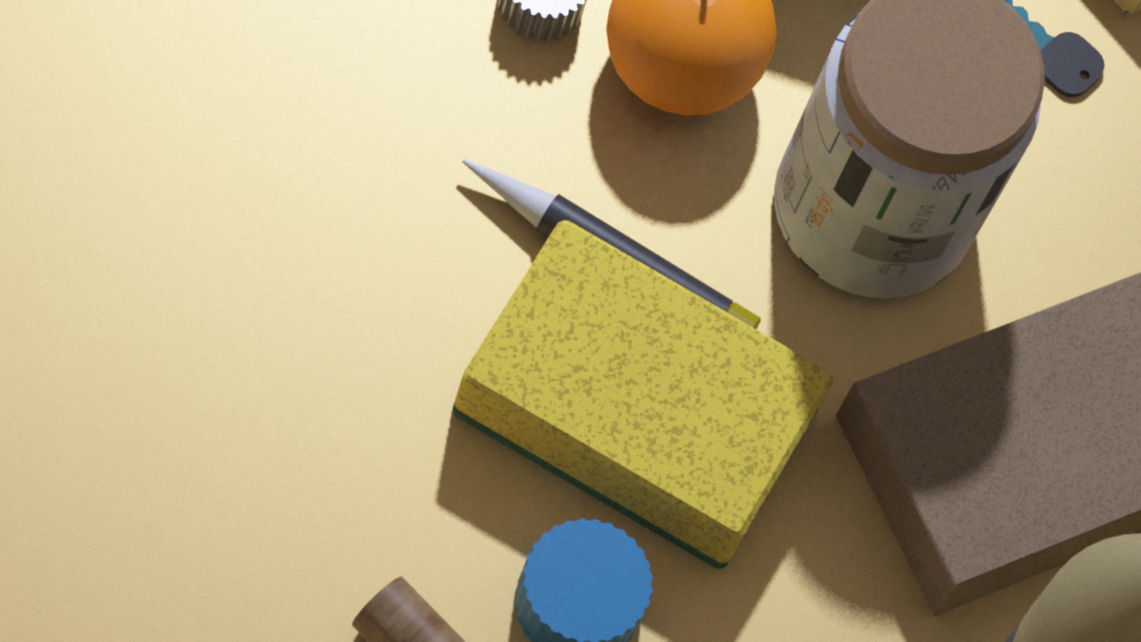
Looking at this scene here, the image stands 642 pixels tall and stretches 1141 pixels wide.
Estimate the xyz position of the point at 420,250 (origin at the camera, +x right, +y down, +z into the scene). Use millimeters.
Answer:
(-55, -26, 1554)

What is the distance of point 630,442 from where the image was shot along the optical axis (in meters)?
1.498

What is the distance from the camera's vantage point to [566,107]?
5.199 ft

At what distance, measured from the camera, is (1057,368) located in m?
1.534

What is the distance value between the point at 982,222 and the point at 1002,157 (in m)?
0.066

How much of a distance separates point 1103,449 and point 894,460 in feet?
0.255

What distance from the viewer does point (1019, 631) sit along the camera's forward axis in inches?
53.61

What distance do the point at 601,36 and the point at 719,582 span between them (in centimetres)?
22.0

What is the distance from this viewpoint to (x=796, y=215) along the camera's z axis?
1550 mm

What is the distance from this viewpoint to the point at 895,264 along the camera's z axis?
1537 millimetres

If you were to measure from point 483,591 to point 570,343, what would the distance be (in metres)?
0.094

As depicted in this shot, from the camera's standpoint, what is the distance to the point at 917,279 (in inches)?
61.21

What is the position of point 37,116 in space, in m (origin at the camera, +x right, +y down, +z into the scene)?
(-0.196, -0.075, 1.553)

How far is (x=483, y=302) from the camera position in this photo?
1550 mm

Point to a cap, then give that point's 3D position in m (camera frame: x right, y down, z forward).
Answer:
(583,585), at (0.005, 0.093, 1.487)

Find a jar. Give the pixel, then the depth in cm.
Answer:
(909,142), 145.9 cm
